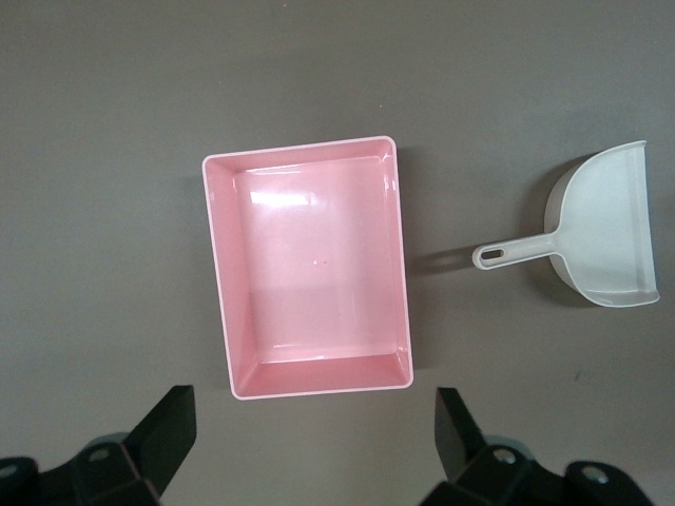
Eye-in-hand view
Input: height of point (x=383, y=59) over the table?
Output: ~0.0 centimetres
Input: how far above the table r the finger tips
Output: ~45.5 centimetres
